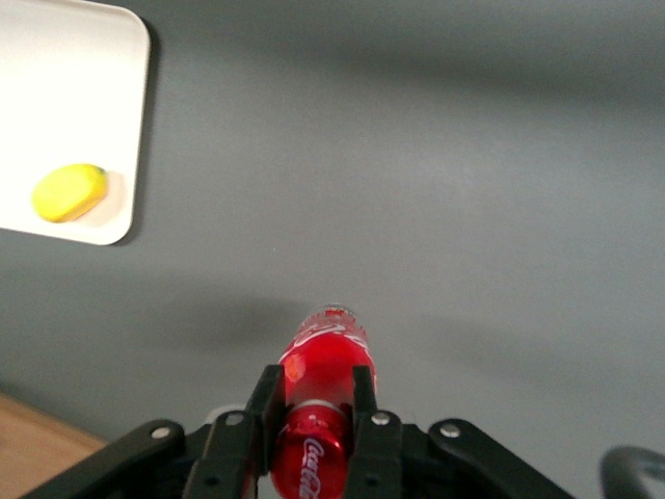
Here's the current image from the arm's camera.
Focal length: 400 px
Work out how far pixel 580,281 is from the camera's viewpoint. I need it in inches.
19 in
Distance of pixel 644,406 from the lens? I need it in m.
0.50 m
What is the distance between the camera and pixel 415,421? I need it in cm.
51 cm
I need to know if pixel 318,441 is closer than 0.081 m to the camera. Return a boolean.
False
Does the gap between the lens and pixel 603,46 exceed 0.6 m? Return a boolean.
False
